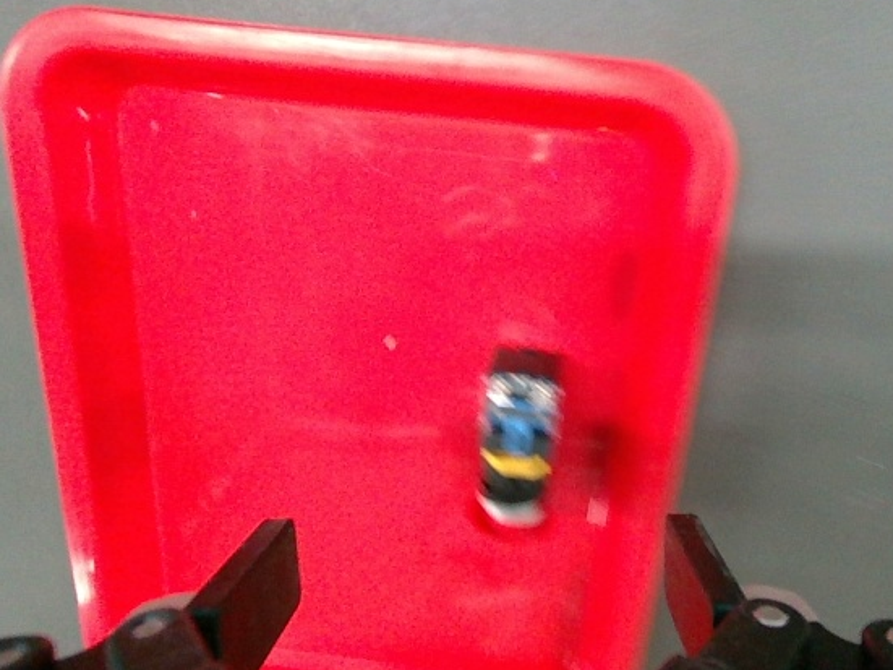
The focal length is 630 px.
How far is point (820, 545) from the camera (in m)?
0.291
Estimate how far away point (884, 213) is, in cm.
24.4
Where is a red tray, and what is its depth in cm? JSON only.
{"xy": [324, 330], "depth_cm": 27.4}
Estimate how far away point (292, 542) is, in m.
0.150
